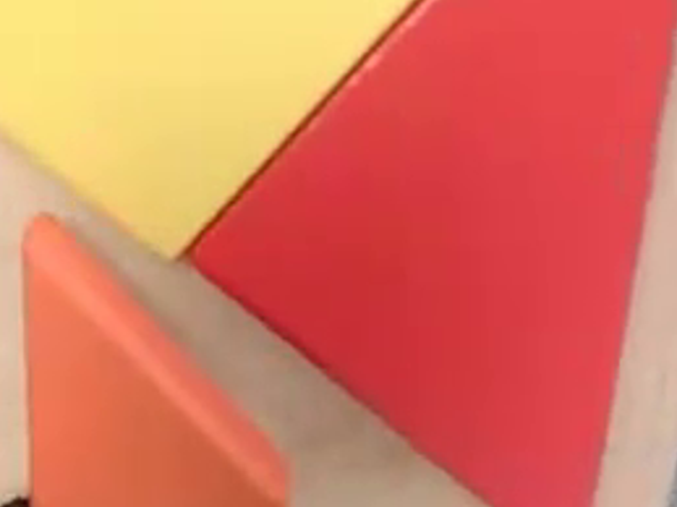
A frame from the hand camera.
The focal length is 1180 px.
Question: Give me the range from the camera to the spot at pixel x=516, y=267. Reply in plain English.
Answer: 14.1 cm from the camera.

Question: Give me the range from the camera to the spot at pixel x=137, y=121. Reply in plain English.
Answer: 11.4 cm from the camera.

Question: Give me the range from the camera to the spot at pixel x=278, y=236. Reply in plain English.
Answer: 12.6 cm from the camera.

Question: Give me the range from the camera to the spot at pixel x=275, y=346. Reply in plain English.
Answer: 13.8 cm from the camera.

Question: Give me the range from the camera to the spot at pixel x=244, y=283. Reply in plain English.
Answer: 12.7 cm from the camera.

